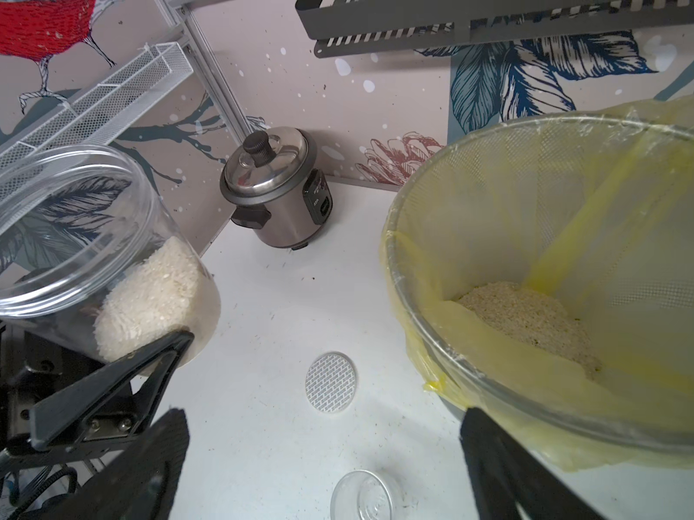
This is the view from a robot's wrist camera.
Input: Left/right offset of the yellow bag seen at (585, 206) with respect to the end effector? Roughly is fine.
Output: 27 centimeters right
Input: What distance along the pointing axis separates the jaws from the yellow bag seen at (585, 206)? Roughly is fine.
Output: about 23 centimeters
